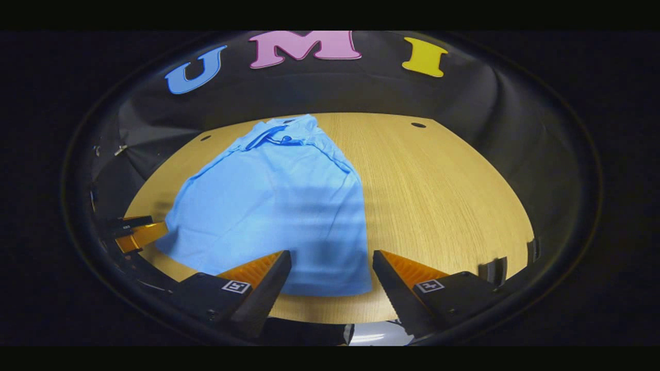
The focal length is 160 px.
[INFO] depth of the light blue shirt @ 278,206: 239 millimetres
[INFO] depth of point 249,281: 80 millimetres
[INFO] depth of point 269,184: 275 millimetres
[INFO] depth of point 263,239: 199 millimetres
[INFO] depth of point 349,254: 184 millimetres
